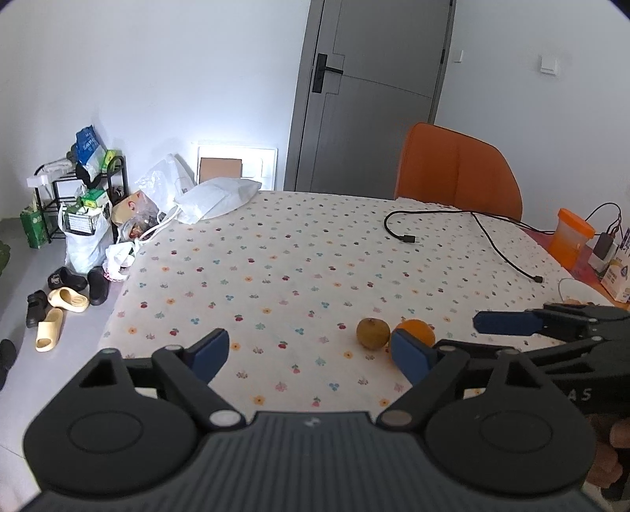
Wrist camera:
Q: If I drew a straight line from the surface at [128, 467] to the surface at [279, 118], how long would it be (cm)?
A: 171.4 centimeters
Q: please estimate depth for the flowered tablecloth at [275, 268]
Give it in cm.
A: 31.1 centimeters
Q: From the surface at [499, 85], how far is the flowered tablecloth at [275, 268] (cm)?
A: 149.2 centimeters
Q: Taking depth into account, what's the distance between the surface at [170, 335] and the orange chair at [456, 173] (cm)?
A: 85.4 centimeters
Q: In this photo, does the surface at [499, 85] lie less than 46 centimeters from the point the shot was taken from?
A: no
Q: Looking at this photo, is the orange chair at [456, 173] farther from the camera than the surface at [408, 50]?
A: no
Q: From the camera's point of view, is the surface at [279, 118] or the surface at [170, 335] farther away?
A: the surface at [279, 118]
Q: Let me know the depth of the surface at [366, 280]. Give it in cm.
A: 31.8 centimeters
